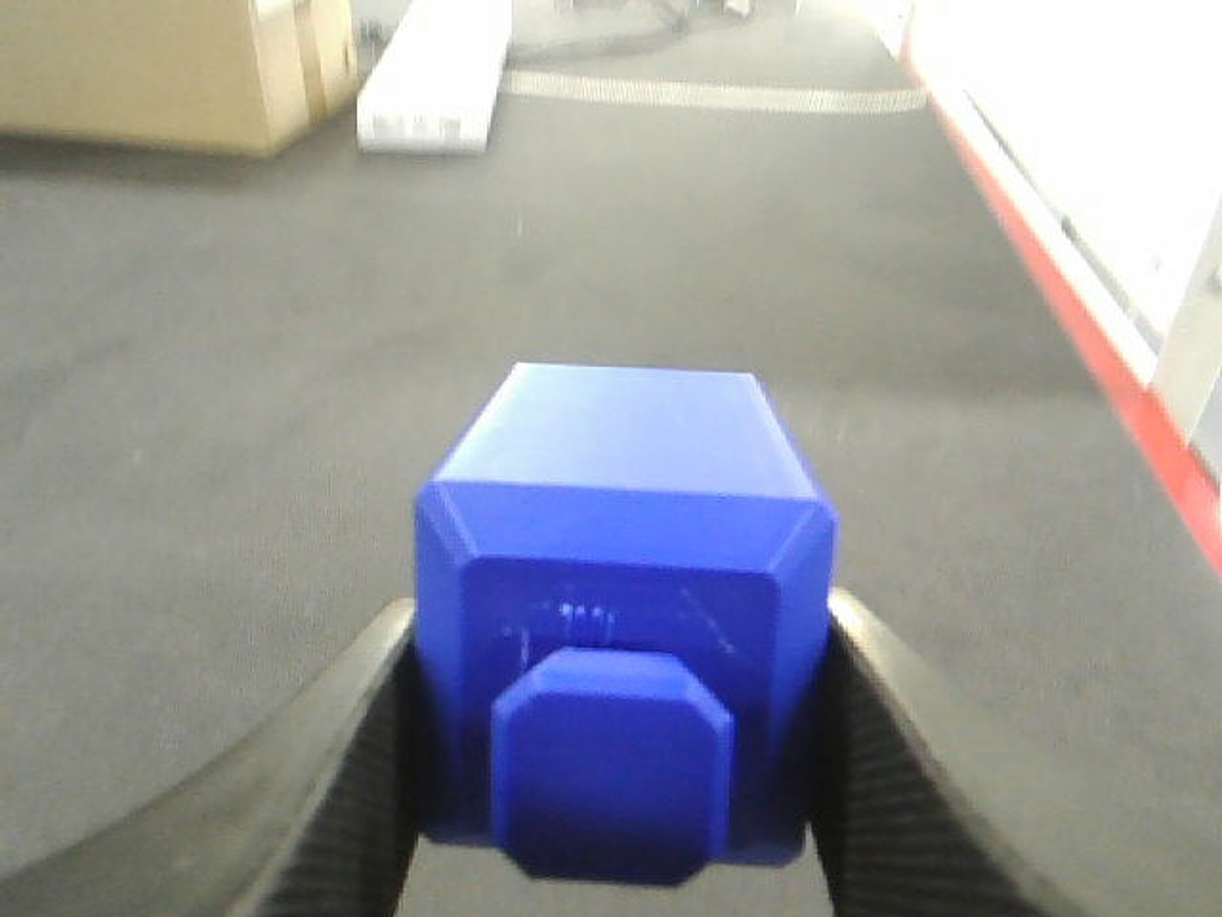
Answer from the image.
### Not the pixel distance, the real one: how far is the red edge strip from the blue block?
Approximately 28.7 inches

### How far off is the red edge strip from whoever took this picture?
Approximately 28.8 inches

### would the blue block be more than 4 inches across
No

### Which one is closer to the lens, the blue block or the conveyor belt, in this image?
The blue block

